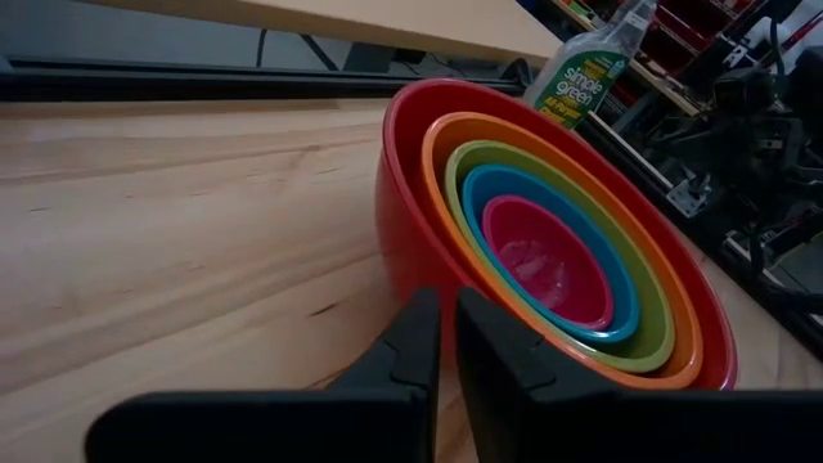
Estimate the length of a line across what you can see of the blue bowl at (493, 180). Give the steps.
True size ≈ 15.3 cm
Edges: (470, 172), (632, 334)
Size in the image = √((632 − 470)² + (334 − 172)²) = 229 px
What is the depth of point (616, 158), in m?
0.73
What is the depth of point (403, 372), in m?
0.06
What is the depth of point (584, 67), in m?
0.61
